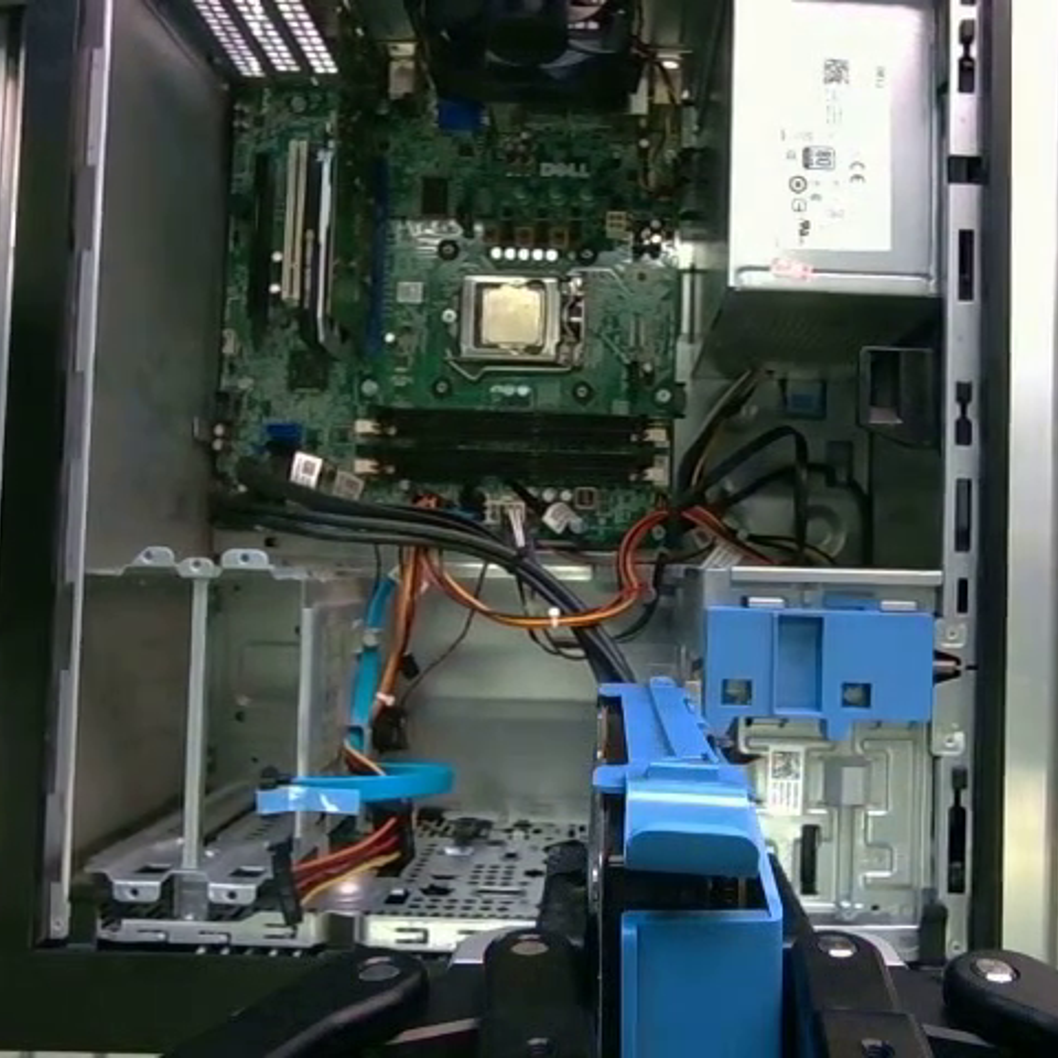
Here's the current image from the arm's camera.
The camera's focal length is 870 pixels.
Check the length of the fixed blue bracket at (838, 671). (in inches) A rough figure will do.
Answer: 3 inches
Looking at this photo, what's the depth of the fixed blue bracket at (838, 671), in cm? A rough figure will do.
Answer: 31 centimetres
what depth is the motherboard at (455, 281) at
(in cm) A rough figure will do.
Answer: 47 centimetres
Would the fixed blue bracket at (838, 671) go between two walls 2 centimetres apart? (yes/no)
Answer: no
